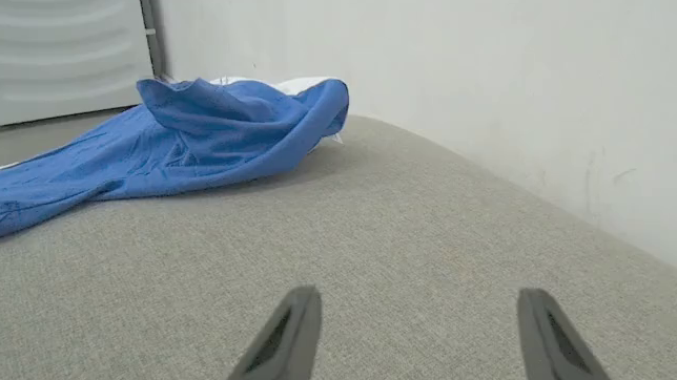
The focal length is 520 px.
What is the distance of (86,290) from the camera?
0.994 feet

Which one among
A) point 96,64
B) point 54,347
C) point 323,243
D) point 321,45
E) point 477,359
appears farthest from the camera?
point 96,64

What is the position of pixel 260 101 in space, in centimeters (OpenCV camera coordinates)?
(-6.1, -6.9, 43.7)

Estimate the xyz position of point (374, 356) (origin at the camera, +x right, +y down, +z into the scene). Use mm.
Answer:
(16, 79, 240)

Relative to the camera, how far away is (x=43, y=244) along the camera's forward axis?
35.1 centimetres

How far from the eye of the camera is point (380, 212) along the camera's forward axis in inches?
14.67

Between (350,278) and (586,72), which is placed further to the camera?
(586,72)

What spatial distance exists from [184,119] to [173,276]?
139 millimetres

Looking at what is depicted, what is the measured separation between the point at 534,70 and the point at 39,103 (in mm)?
1446

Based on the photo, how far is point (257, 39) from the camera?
3.824 feet

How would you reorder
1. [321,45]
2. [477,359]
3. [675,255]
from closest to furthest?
[477,359] < [675,255] < [321,45]

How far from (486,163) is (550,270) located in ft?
1.166

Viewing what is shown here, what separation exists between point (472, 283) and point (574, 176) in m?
0.312

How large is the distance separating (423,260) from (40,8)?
1.500 meters

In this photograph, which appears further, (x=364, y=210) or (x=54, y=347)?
(x=364, y=210)

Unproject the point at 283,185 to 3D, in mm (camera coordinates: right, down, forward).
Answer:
(-42, -3, 415)

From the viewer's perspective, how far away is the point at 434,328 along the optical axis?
258 millimetres

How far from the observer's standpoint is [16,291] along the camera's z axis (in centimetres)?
30.9

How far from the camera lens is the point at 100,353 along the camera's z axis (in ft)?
0.846

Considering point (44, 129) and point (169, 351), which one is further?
point (44, 129)

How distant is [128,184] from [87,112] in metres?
1.437

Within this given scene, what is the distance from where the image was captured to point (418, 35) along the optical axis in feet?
2.339

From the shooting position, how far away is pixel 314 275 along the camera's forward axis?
0.986 ft
